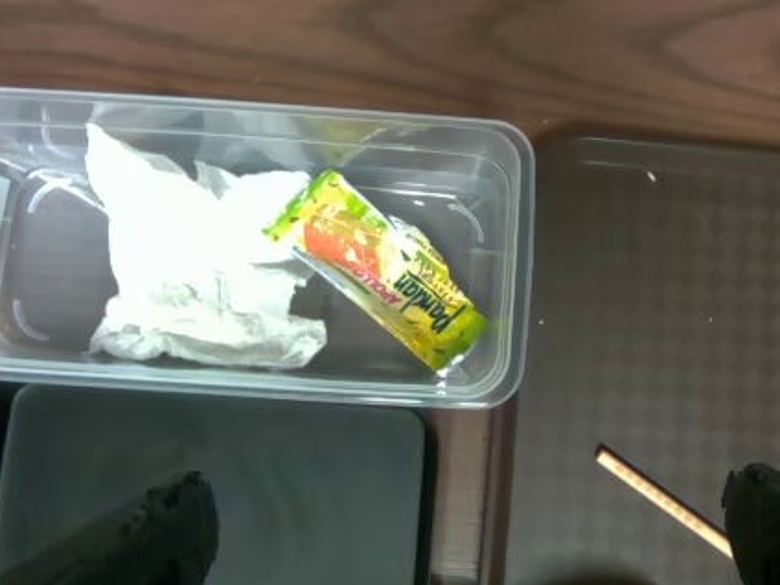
what's the forward distance to the snack wrapper from the fingertips along the gripper's pointing direction
Report lengths in cm.
25.4 centimeters
By how much, and which way, is the snack wrapper off to the side of the gripper? Report lengths in cm.
5.9 centimeters to the left
